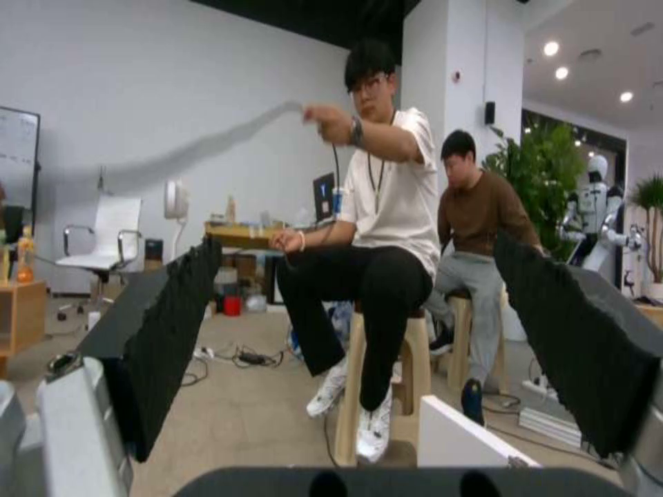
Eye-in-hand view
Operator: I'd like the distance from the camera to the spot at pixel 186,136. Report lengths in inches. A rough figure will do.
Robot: The range from the camera to the spot at pixel 186,136 is 178 in.
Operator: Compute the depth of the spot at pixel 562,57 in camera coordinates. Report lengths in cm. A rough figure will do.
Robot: The range from the camera to the spot at pixel 562,57 is 511 cm.
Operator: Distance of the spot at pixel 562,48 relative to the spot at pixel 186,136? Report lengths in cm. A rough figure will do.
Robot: The spot at pixel 186,136 and the spot at pixel 562,48 sit about 541 cm from each other.
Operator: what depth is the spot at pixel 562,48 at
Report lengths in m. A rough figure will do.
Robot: The spot at pixel 562,48 appears at a camera distance of 4.93 m.
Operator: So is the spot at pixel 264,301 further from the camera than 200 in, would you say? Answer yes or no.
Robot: No.
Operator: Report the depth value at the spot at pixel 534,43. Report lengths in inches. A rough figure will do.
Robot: The distance between the lens and the spot at pixel 534,43 is 195 in.
